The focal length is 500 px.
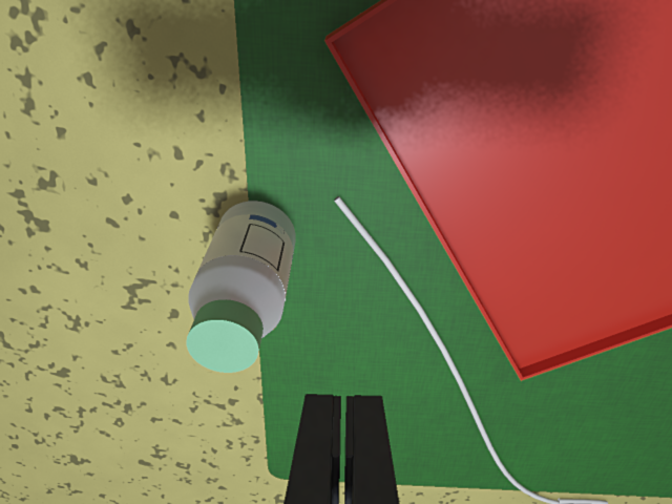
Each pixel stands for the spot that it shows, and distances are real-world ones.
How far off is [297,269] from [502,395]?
17.4cm

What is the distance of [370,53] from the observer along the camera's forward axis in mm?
222

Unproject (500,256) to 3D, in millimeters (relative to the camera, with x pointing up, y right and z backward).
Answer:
(-3, 93, -280)

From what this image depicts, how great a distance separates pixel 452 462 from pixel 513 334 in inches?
5.54

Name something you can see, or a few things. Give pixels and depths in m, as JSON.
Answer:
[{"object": "tray", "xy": [532, 158], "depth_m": 0.247}, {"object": "bottle", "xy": [240, 286], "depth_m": 0.213}]

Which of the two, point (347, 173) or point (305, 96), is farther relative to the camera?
point (347, 173)

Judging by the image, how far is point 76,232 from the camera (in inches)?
11.16

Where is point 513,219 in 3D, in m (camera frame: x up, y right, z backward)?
(0.017, 0.096, -0.267)

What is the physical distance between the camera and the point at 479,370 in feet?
1.097

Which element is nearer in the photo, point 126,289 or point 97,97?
point 97,97

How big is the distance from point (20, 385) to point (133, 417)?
0.082 m

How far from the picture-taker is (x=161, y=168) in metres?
0.260

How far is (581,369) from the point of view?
13.03 inches

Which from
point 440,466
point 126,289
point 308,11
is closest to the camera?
point 308,11

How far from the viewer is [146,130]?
0.249 meters

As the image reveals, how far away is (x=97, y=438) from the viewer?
388 millimetres

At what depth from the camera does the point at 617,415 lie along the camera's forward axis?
35.5 centimetres
